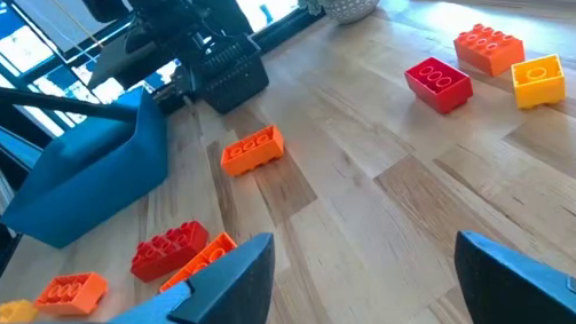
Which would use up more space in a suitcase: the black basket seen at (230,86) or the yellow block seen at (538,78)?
The black basket
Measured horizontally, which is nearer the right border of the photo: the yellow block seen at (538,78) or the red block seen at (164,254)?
The yellow block
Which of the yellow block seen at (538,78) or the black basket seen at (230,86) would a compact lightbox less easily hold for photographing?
The black basket
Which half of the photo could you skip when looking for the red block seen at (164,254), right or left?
Right
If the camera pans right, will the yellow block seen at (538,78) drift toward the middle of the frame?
Yes
